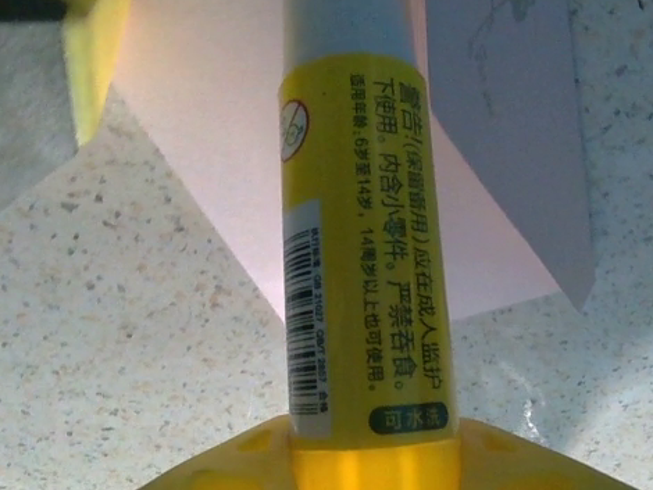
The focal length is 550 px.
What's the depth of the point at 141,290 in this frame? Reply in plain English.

Its depth is about 7.6 inches.

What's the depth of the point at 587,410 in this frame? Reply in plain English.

Its depth is about 9.9 inches.

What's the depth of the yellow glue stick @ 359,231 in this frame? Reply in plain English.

Its depth is about 2.8 inches.

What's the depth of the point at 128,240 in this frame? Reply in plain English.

Its depth is about 6.9 inches.

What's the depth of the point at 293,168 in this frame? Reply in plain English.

Its depth is about 3.1 inches.

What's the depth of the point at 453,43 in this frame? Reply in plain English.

Its depth is about 5.2 inches.

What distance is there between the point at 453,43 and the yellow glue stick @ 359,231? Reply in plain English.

Somewhere around 3.2 inches.

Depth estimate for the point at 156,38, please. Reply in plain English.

The depth is 5.2 inches.

